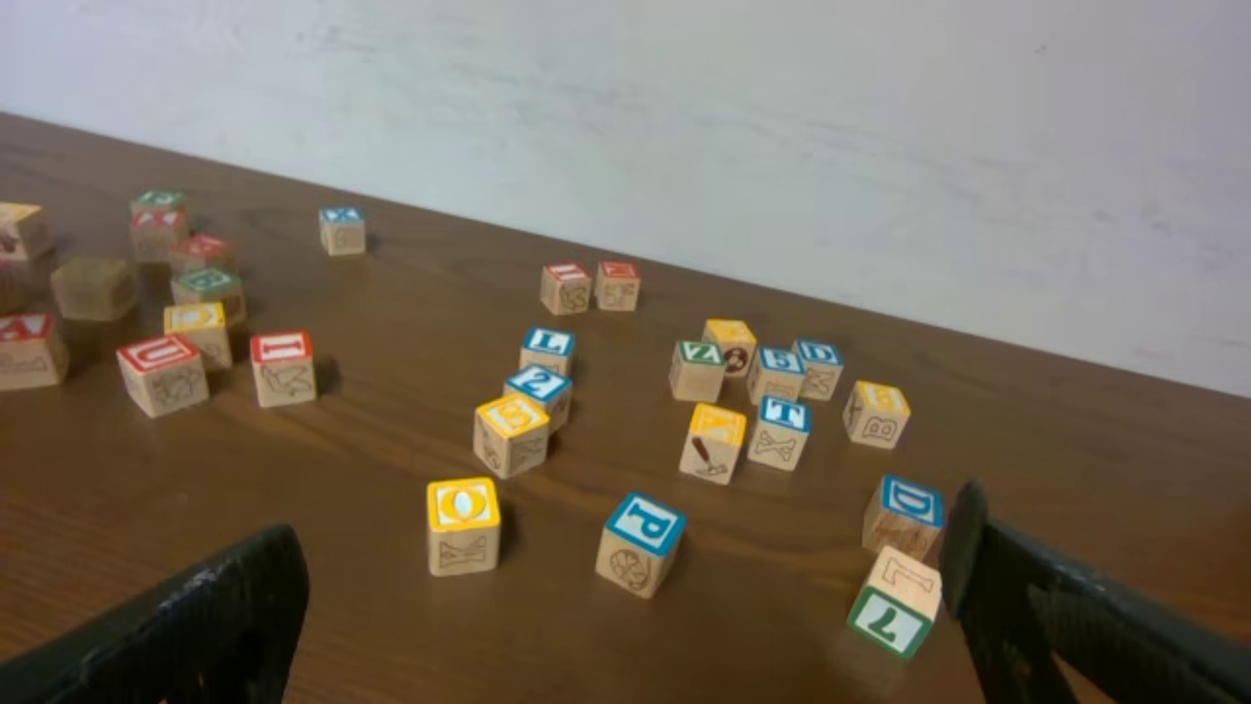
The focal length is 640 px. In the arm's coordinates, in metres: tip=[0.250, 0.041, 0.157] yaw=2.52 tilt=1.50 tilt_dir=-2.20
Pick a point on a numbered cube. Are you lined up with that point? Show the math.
Numbered cube: at (646, 527)
Going straight down, the gripper lands: below the image
Gap right in the image ~ 0.028 m
Gap up in the image ~ 0.143 m
Image right, in the arm's axes = (cos(yaw), sin(yaw)) = (cos(2.52), sin(2.52)) = (-0.813, 0.582)
Image up, in the arm's axes = (-sin(yaw), cos(yaw)) = (-0.582, -0.813)
Move = gap right * image right + gap up * image up = 0.028 * (-0.813, 0.582) + 0.143 * (-0.582, -0.813) = (-0.106, -0.100) m
New position = tip + move = (0.250, 0.041) + (-0.106, -0.100) = (0.144, -0.059) m
Length of the move = sqrt((-0.106)**2 + (-0.100)**2) = 0.146 m
Lined up (within 0.02 m)? 0.146 >= 0.02, so no
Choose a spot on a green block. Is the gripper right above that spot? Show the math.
Green block: at (884, 618)
Going straight down, the gripper lands: below the image
Gap right in the image ~ 0.140 m
Gap up in the image ~ 0.125 m
Image right, in the arm's axes = (cos(yaw), sin(yaw)) = (cos(2.52), sin(2.52)) = (-0.813, 0.582)
Image up, in the arm's axes = (-sin(yaw), cos(yaw)) = (-0.582, -0.813)
Move = gap right * image right + gap up * image up = 0.140 * (-0.813, 0.582) + 0.125 * (-0.582, -0.813) = (-0.187, -0.020) m
New position = tip + move = (0.250, 0.041) + (-0.187, -0.020) = (0.063, 0.021) m
Length of the move = sqrt((-0.187)**2 + (-0.020)**2) = 0.188 m
Lined up (within 0.02 m)? 0.188 >= 0.02, so no
